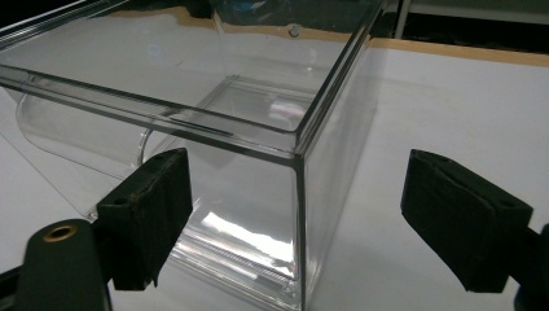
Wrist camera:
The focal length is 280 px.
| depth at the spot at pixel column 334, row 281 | 147 millimeters |
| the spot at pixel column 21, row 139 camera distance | 134 millimeters |
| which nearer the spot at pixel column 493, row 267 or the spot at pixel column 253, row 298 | the spot at pixel column 493, row 267 |
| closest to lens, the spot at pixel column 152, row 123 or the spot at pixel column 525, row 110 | the spot at pixel column 152, row 123 |
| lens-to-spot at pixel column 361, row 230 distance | 166 millimeters |
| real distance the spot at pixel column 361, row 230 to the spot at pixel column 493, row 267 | 100 millimeters |
